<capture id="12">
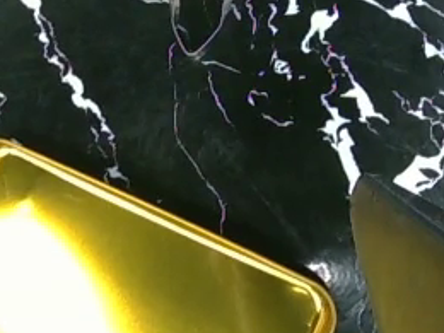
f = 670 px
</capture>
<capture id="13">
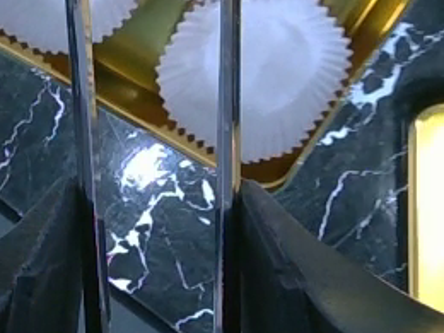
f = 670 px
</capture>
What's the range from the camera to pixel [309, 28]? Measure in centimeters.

27.2 cm from the camera.

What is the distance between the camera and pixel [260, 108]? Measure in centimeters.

Approximately 28.7 cm.

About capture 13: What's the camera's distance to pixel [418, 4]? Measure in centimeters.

Close to 29.8 cm.

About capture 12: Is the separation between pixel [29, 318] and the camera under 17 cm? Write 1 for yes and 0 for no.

0

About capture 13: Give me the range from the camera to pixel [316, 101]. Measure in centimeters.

Roughly 28.2 cm.

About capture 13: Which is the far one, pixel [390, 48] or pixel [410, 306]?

Pixel [390, 48], it's more distant.

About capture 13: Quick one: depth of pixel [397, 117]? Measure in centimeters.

32.1 cm, roughly.

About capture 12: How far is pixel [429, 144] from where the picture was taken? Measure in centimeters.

About 29.3 cm.

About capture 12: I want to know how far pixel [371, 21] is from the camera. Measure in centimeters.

The depth is 29.3 cm.

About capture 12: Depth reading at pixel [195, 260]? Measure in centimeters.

Estimated at 30.0 cm.

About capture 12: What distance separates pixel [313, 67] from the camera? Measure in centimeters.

About 29.6 cm from the camera.

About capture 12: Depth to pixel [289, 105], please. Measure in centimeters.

It's about 29.7 cm away.

